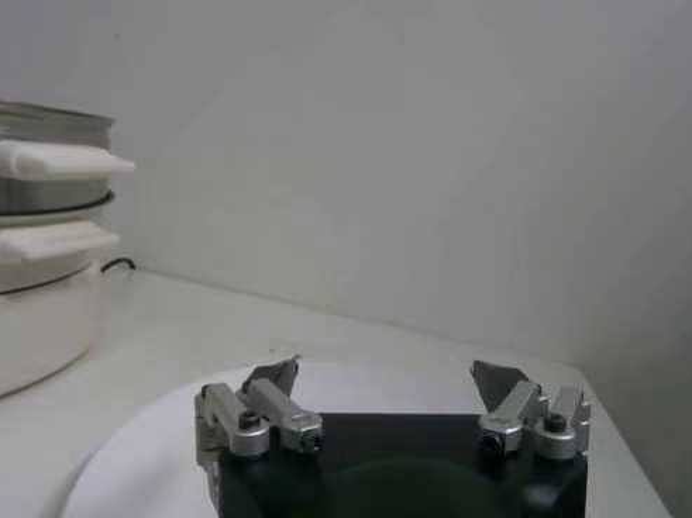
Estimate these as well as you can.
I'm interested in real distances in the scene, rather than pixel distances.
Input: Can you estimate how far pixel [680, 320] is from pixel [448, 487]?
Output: 56.1 centimeters
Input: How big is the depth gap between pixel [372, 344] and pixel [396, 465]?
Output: 41.9 centimeters
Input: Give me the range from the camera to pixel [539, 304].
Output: 58.0 centimeters
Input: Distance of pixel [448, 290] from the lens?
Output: 60.4 centimeters
